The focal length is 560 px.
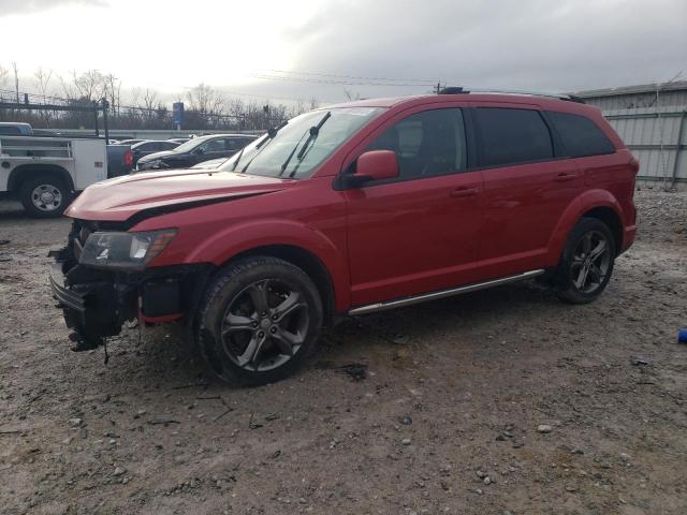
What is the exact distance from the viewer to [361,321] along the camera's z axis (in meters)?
4.79

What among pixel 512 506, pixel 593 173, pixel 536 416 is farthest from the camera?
pixel 593 173

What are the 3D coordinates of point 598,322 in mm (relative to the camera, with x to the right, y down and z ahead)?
(2177, 555, 4785)

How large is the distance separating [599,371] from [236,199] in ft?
8.79

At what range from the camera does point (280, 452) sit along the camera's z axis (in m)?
2.89

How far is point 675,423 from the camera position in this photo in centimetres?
317

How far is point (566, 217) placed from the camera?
4812 millimetres

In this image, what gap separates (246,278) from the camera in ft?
11.1

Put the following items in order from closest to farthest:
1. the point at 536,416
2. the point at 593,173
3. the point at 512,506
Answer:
1. the point at 512,506
2. the point at 536,416
3. the point at 593,173

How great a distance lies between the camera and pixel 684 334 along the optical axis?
4.29 meters

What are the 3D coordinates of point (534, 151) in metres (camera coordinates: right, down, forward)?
(1.59, -0.88, 4.67)

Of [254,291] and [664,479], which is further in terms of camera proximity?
[254,291]

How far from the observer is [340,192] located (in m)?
3.70

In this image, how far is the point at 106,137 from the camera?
1202 cm

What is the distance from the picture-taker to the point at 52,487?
2.59 metres

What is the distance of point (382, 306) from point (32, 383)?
235 centimetres

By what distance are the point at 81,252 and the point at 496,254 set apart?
3.02 metres

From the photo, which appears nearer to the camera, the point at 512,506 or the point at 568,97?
the point at 512,506

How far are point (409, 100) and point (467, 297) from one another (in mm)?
2169

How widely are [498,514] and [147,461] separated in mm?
1697

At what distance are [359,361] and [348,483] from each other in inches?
54.0

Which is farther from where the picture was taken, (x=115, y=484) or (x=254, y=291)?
(x=254, y=291)

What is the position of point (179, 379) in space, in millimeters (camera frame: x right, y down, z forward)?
(-1077, 802, 3688)
